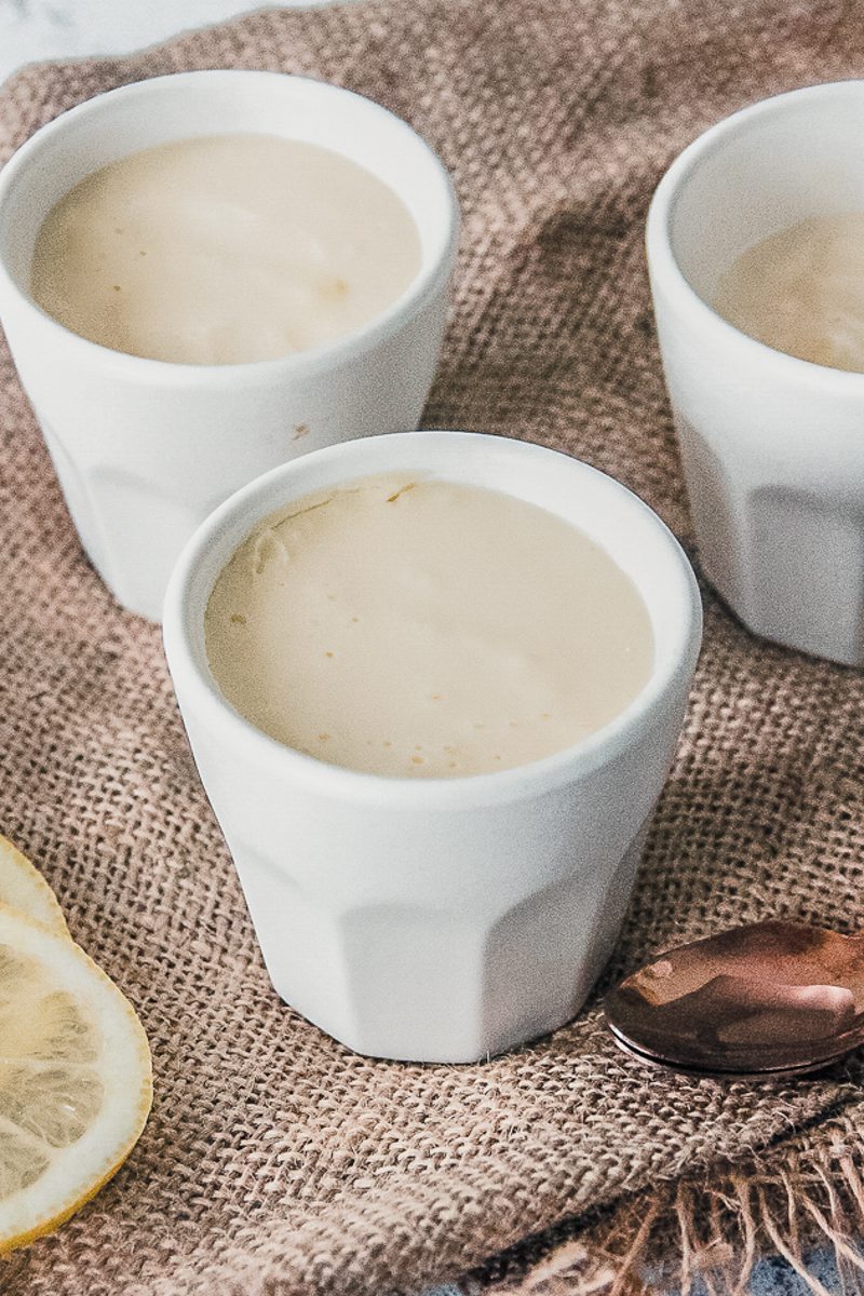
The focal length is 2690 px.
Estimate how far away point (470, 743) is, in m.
0.392
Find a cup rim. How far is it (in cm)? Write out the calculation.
Position in the image: (391, 783)
Opposite edges: (162, 623), (687, 678)
Size in pixels = sqrt((687 - 162)**2 + (678 - 623)**2) = 528 px
Physical size ~ 7.6 cm
Distance = focal length * physical size / size in pixels = 2690 * 7.6 / 528 = 38.7 cm
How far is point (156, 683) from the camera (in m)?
0.501
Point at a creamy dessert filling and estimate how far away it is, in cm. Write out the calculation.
Position in the image: (427, 630)
Opposite edges: (205, 618), (651, 642)
Size in pixels = sqrt((651 - 205)**2 + (642 - 618)**2) = 447 px
Physical size ~ 6.8 cm
Distance = focal length * physical size / size in pixels = 2690 * 6.8 / 447 = 40.9 cm
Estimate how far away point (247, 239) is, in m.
0.497
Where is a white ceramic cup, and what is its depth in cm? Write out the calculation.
Position in the image: (440, 851)
Opposite edges: (414, 1058), (481, 436)
Size in pixels = sqrt((481 - 414)**2 + (1058 - 436)**2) = 626 px
Physical size ~ 9.4 cm
Distance = focal length * physical size / size in pixels = 2690 * 9.4 / 626 = 40.4 cm
